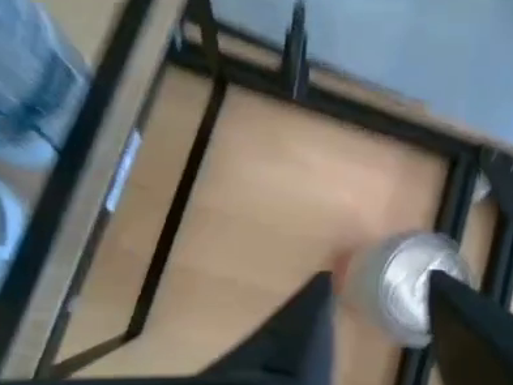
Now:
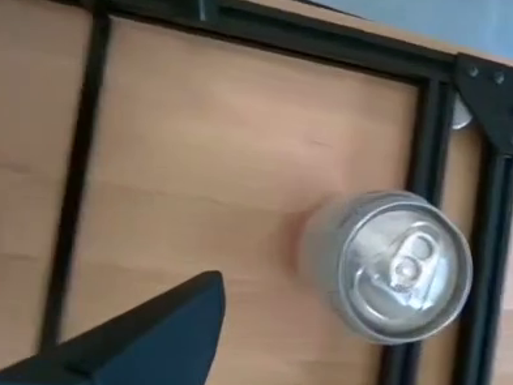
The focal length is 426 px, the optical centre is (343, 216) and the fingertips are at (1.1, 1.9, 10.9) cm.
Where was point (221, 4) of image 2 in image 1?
[310, 87]
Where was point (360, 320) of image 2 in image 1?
[390, 320]
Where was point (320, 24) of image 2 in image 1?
[381, 108]
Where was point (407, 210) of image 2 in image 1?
[434, 248]
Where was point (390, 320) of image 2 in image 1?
[414, 325]
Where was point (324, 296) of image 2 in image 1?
[364, 303]
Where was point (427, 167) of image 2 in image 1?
[450, 225]
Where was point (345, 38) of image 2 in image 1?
[398, 120]
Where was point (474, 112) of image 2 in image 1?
[492, 186]
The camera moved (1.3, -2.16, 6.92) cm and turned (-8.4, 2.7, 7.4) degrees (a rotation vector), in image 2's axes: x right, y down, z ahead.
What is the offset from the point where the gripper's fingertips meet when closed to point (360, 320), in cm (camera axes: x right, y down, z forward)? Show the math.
Match in image 1: (390, 320)
Lens distortion: small
With the camera's turn undone = (390, 320) rotated by (8.4, -2.7, -7.4) degrees = (378, 250)
Disparity in y = 250 - 320 = -70 px
Pixels from centre = 250 - 216 = 34 px
Depth = (focal length * move down - pixels from centre * move ahead) / disparity = (426 * (-2.16) - 34 * 6.92) / (-70) = (-920.16 - 235.28) / (-70) = -1155.44 / (-70) = 16.5 cm
Right of the camera = (x - centre x) * depth / focal length = (360 - 343) * 16.5 / 426 = 0.7 cm
Down from the camera = (y - centre y) * depth / focal length = (320 - 216) * 16.5 / 426 = 4.0 cm
From the fingertips = (right, down, depth) - fingertips = (0.7, 4.0, 16.5) - (1.1, 1.9, 10.9) = (-0.4, 2.1, 5.6) cm
Between the fingers? no
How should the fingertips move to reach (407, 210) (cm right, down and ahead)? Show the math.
Match in image 1: (434, 248)
Lens distortion: small
With the camera's turn undone = (434, 248) rotated by (8.4, -2.7, -7.4) degrees = (413, 175)
Disparity in y = 175 - 210 = -35 px
Pixels from centre = 175 - 216 = -41 px
Depth = (focal length * move down - pixels from centre * move ahead) / disparity = (426 * (-2.16) - (-41) * 6.92) / (-35) = (-920.16 - (-283.72)) / (-35) = -636.44 / (-35) = 18.2 cm
Right of the camera = (x - centre x) * depth / focal length = (407 - 343) * 18.2 / 426 = 2.7 cm
Down from the camera = (y - centre y) * depth / focal length = (210 - 216) * 18.2 / 426 = -0.3 cm
From the fingertips = (right, down, depth) - fingertips = (2.7, -0.3, 18.2) - (1.1, 1.9, 10.9) = (1.6, -2.2, 7.3) cm
Between the fingers? no
